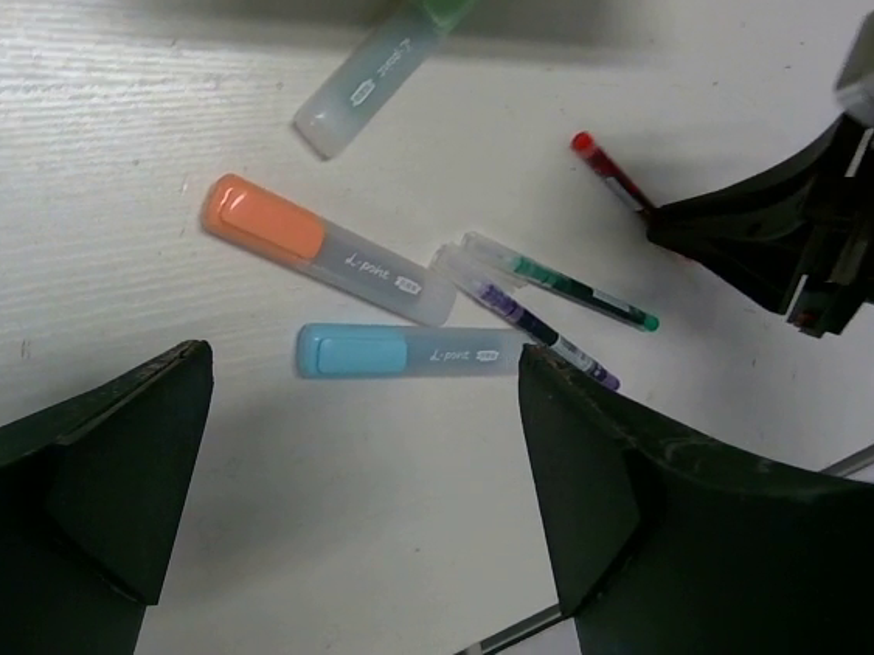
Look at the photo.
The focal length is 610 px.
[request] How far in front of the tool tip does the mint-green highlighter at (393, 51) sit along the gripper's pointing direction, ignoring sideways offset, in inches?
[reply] 6.1 inches
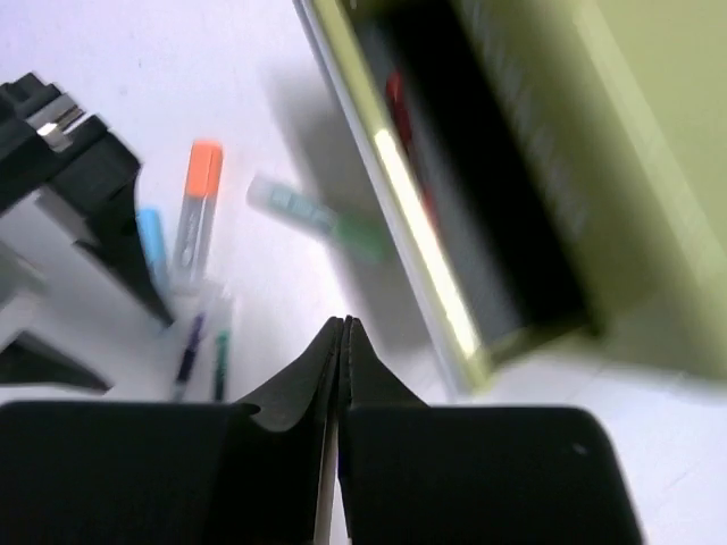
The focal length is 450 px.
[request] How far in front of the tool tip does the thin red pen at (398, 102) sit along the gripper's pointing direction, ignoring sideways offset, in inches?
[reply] 7.2 inches
